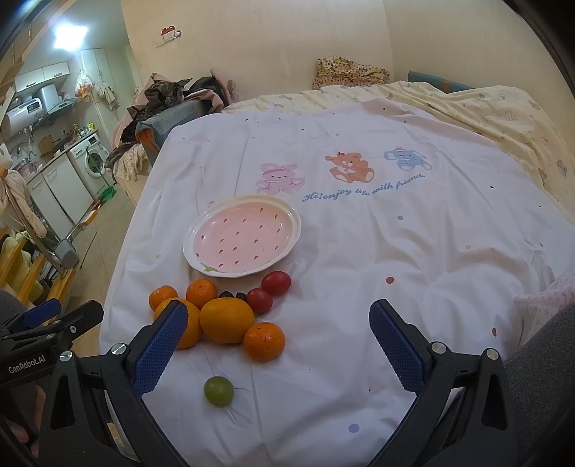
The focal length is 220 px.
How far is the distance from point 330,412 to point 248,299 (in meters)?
0.165

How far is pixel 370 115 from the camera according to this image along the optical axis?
0.719 metres

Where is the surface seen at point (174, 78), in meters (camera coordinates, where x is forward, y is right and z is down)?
(1.229, -0.801, -1.236)

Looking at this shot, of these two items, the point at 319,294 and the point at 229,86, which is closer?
the point at 319,294

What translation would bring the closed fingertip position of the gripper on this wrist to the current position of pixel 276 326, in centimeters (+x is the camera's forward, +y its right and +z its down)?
(9.1, -0.4, 5.5)

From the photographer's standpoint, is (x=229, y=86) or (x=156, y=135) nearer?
(x=156, y=135)

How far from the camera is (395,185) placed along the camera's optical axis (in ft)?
1.292

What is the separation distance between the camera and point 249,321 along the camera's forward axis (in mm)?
229

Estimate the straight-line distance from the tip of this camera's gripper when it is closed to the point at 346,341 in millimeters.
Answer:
122

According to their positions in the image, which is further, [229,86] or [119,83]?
[119,83]

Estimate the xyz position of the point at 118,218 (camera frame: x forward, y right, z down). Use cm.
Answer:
(159.5, -143.3, -18.5)

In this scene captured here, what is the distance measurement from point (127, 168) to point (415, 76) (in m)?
1.792

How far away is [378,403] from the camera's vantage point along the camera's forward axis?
0.494 feet

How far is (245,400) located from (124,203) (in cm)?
222.8

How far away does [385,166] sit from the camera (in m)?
0.446

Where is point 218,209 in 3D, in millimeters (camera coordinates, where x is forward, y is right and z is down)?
(416, -117, -57)

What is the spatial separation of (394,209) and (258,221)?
245 mm

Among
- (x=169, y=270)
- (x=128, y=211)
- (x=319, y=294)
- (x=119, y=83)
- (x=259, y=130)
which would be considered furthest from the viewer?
(x=119, y=83)

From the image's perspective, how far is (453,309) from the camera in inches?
7.50

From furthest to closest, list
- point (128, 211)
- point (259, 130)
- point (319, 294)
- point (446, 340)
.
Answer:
1. point (128, 211)
2. point (259, 130)
3. point (319, 294)
4. point (446, 340)

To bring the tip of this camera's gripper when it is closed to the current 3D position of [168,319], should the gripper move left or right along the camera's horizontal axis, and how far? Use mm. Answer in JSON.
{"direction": "left", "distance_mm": 52}

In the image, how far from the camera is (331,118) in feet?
2.399

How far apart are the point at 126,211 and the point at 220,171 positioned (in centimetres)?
161.5

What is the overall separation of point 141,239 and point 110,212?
1.979 meters

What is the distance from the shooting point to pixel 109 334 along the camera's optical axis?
242 millimetres

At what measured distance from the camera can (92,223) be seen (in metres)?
1.687

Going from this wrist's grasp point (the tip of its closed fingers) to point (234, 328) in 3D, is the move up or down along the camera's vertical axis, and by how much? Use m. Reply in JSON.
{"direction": "down", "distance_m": 0.058}
